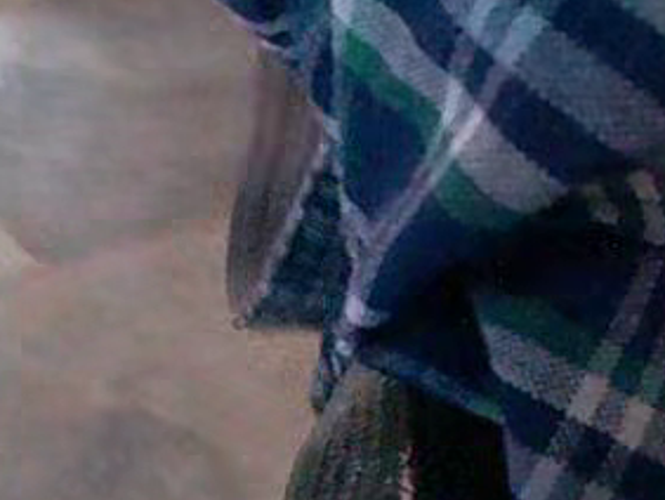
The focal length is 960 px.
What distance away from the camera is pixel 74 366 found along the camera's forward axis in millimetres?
870

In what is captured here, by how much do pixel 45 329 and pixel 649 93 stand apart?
0.880m

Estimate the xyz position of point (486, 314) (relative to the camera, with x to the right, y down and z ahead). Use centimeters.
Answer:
(1.0, 0.4, 6.1)

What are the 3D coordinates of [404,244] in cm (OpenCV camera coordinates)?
(0.5, 0.0, 6.4)

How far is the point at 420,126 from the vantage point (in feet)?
0.205

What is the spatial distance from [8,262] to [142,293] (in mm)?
127

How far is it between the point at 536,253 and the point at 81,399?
0.830m

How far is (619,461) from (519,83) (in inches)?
0.96

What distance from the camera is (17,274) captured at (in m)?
0.919

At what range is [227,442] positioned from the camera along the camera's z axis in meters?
0.830

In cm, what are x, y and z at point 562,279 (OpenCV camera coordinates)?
(1.5, 0.2, 6.2)

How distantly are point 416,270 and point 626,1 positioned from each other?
2.2 centimetres

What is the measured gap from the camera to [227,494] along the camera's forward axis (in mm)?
803

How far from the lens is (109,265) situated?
92.3 centimetres

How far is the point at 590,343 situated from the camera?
0.197 feet

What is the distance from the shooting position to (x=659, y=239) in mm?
64

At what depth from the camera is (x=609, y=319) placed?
61 millimetres
